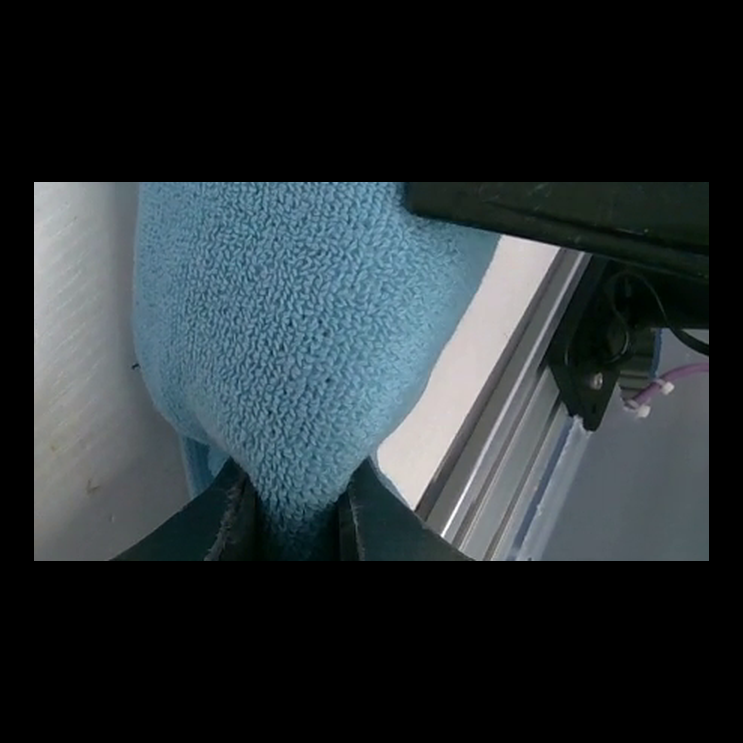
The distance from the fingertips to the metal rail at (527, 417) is 7.2in.
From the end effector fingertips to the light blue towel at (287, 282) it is 2.3in.
